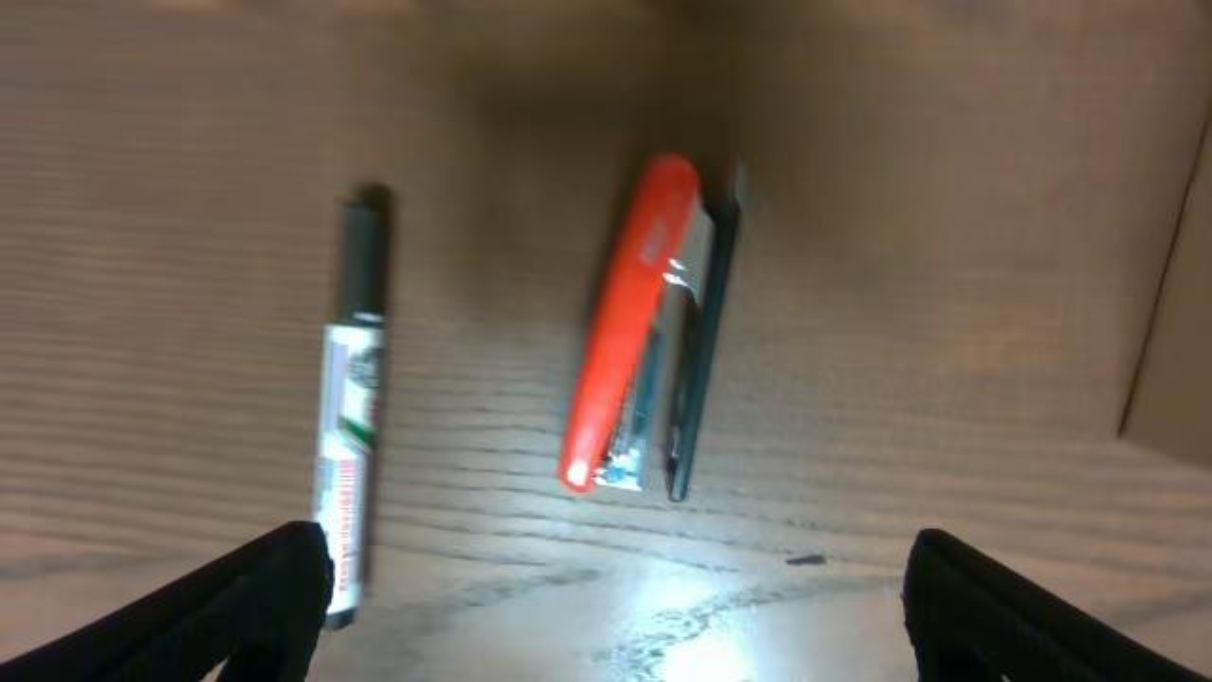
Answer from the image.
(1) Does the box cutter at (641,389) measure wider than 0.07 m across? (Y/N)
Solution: N
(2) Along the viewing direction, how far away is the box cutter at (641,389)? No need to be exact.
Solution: 0.19 m
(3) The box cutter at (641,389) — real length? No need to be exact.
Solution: 0.10 m
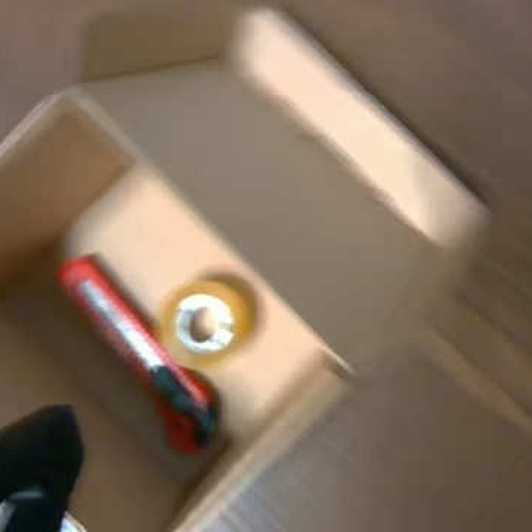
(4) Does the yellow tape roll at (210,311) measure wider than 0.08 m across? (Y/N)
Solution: N
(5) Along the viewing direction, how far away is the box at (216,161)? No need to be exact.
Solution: 0.24 m
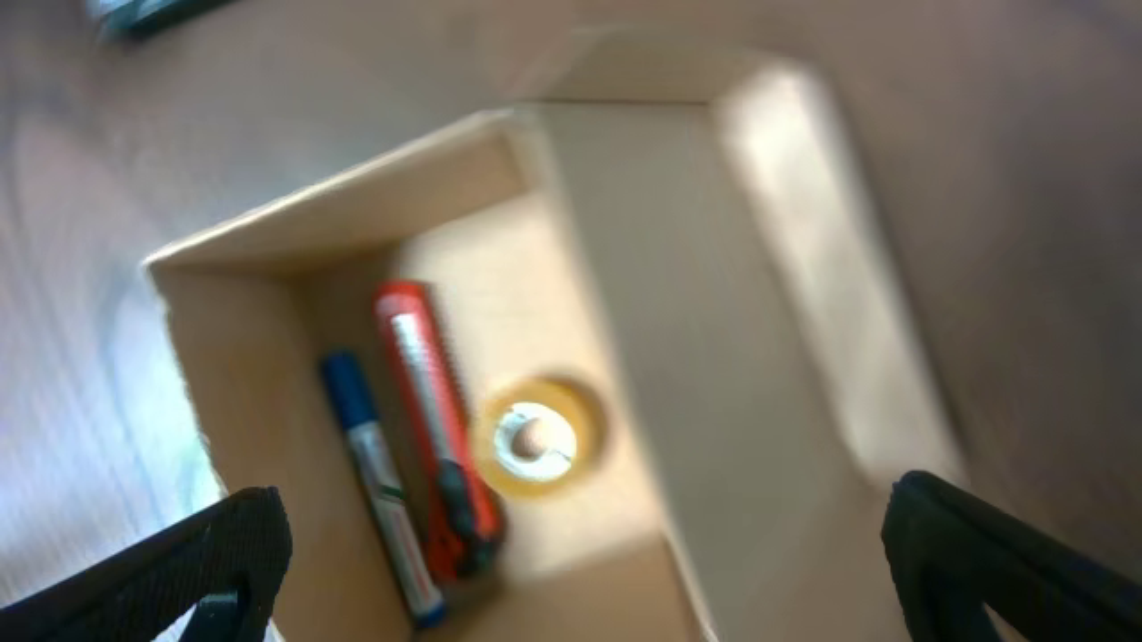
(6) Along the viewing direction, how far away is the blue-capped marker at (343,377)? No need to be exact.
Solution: 0.29 m
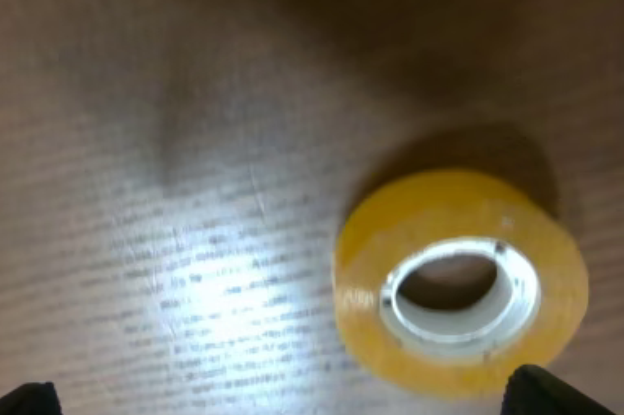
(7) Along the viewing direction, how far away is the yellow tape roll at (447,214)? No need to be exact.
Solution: 0.11 m
